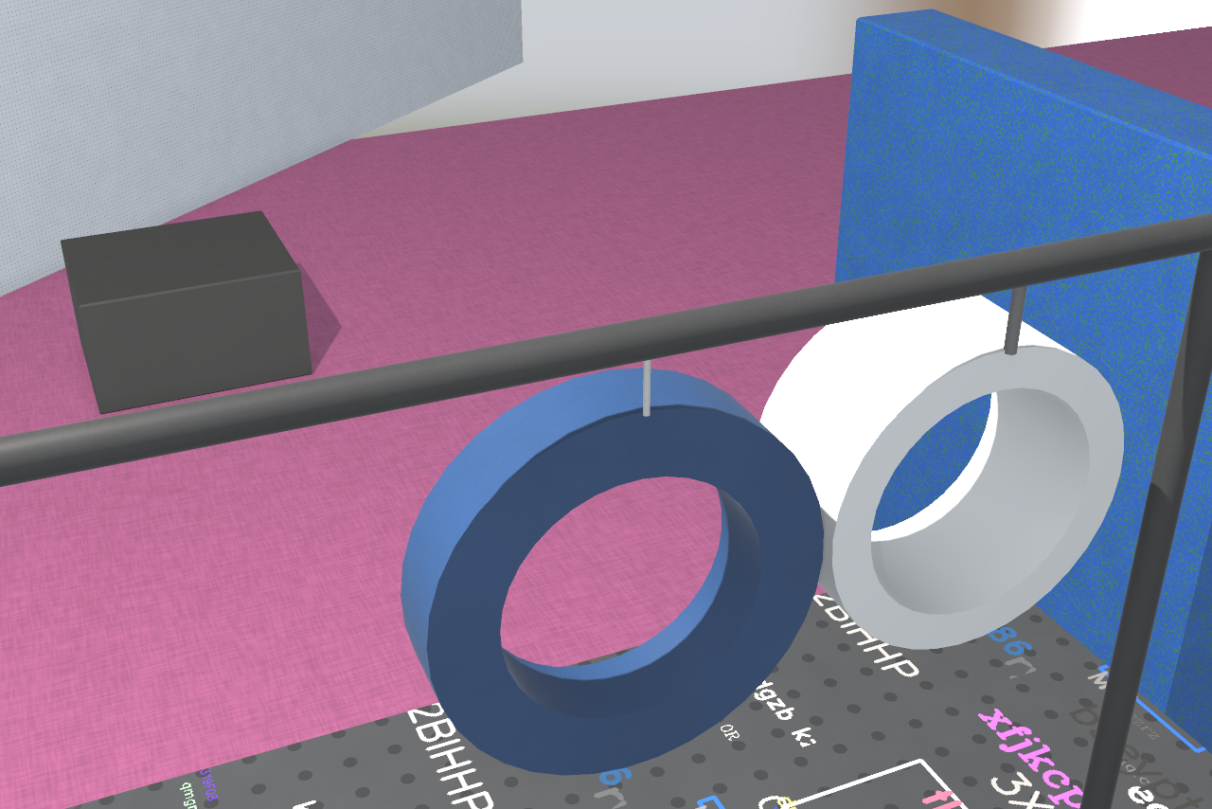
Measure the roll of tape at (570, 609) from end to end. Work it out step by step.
Physical size: about 11.2 cm
Edges: (458, 729), (753, 416)
Size in the image = sqrt((753 - 458)^2 + (729 - 416)^2) = 430 px
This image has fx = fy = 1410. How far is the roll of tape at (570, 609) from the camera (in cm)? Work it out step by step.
Distance = focal length * physical size / size in the image = 1410 * 11.2 / 430 = 36.7 cm
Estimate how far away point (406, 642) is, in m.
2.242
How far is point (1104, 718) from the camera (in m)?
0.483
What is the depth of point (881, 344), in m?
0.402
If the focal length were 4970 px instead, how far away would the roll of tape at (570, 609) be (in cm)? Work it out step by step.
Distance = focal length * physical size / size in the image = 4970 * 11.2 / 430 = 129.5 cm
